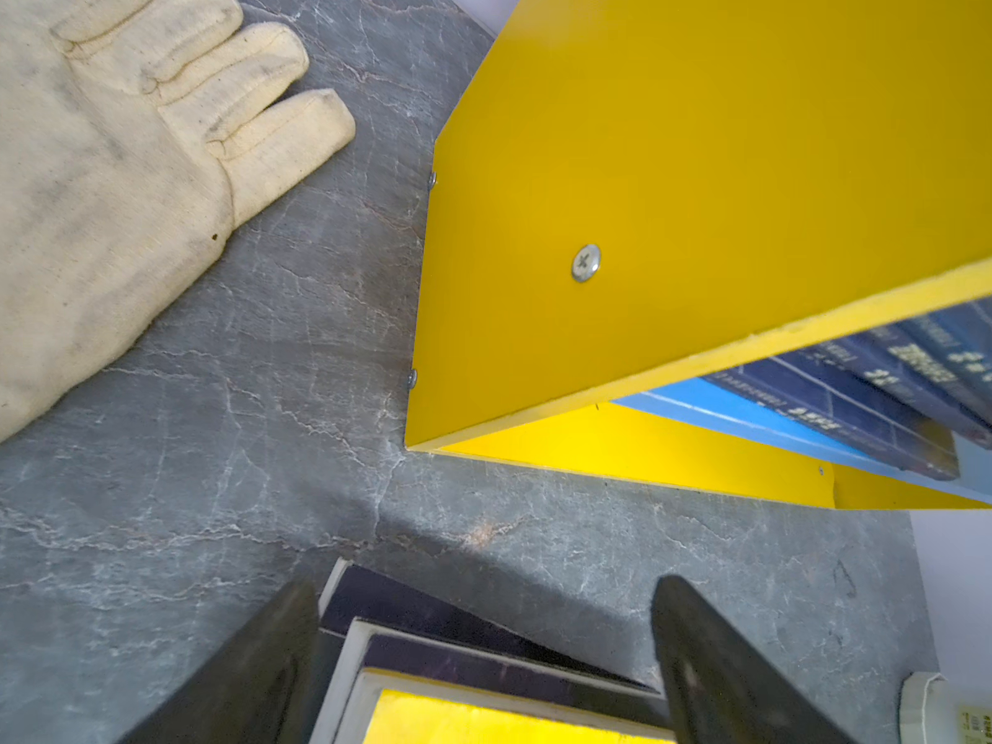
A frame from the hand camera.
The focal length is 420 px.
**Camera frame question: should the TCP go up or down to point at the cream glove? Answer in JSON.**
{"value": "up"}

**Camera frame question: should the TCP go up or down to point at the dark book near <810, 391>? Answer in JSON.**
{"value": "up"}

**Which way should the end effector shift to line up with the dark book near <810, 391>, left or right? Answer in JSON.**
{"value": "right"}

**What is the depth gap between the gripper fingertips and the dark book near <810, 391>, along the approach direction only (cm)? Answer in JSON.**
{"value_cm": 4.8}

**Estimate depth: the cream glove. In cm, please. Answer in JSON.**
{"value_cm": 17.5}

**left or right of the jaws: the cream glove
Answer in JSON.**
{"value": "left"}

